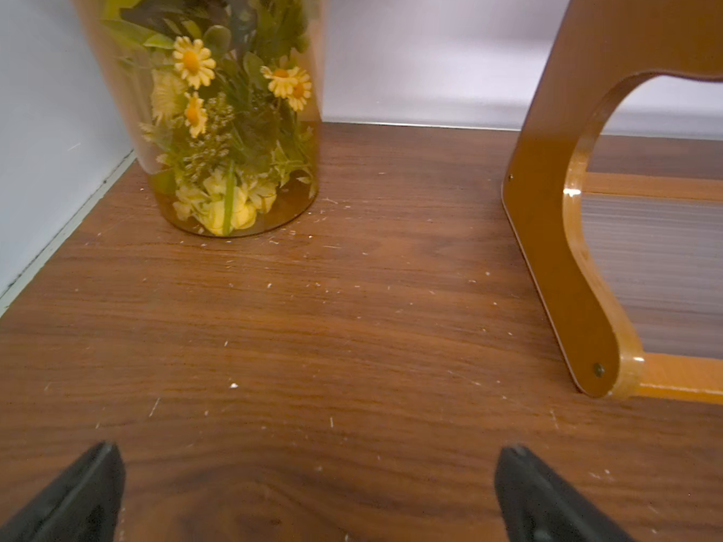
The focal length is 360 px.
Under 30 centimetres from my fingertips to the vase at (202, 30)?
yes
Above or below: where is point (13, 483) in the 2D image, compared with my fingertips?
below
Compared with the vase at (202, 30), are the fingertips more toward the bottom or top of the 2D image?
bottom
